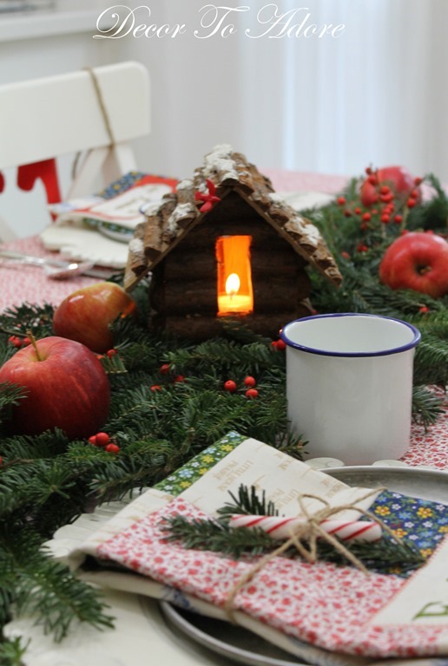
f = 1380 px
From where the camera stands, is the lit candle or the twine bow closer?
Between the lit candle and the twine bow, the lens is nearest to the twine bow.
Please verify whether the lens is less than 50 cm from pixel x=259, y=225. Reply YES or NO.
NO
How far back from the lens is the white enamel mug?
From the lens, the white enamel mug is about 90.7 cm away.
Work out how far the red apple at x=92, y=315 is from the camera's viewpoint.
The red apple at x=92, y=315 has a depth from the camera of 108.8 cm.
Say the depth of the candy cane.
The candy cane lies at roughly 78.7 cm from the camera.
